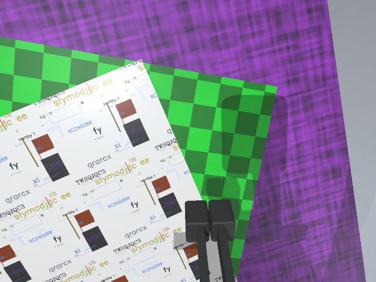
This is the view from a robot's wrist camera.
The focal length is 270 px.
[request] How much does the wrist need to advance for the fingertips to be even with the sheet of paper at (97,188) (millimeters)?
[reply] 71 mm
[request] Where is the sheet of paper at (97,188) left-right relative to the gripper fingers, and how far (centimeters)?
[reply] left by 7.8 cm
